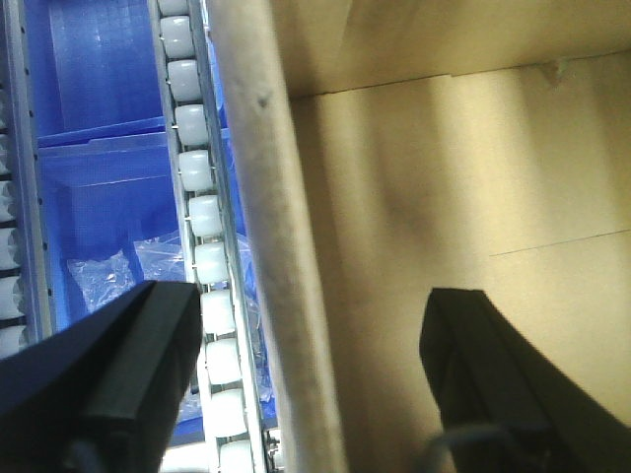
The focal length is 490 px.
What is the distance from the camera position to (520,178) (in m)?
0.329

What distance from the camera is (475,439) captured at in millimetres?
82

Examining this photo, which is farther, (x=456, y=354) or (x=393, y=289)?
(x=393, y=289)

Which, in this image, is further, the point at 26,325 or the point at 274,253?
the point at 26,325

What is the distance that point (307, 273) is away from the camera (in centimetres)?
7.9

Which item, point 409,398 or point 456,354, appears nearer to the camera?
point 456,354

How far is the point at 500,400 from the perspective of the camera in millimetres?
79

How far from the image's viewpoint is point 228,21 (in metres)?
0.075

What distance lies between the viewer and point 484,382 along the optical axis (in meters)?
0.083

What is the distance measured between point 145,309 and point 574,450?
0.260ft

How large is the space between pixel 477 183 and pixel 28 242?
0.336m

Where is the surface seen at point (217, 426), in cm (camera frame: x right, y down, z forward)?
(-6.0, 14.7, 34.2)

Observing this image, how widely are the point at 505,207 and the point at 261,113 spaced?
0.934 feet

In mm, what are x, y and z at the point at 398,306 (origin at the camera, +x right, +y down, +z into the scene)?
(59, 58, 305)

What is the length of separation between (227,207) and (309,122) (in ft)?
0.319

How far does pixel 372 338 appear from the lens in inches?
11.91

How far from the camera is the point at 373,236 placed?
31.0 centimetres

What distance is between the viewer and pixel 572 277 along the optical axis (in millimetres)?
322

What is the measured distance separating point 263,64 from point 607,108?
34.4cm

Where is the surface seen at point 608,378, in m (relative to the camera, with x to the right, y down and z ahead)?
(0.191, 0.103, 0.309)

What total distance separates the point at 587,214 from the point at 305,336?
0.315 meters
